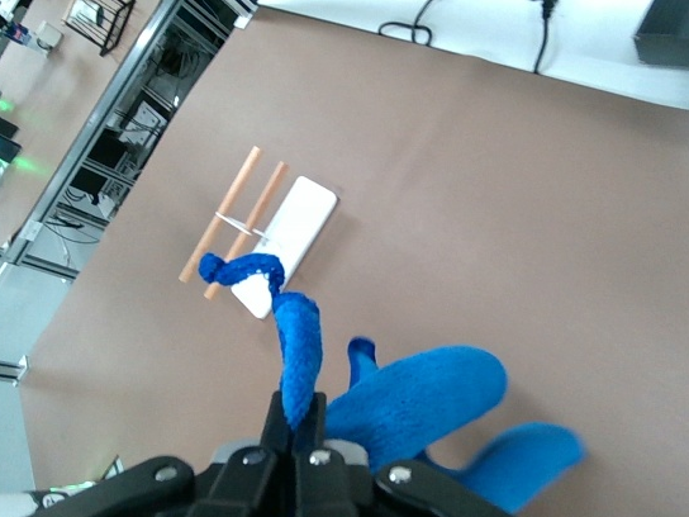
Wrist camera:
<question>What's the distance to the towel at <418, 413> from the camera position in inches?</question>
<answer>6.9</answer>
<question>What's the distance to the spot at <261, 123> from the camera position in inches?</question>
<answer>40.5</answer>
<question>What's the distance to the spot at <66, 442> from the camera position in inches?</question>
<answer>42.4</answer>
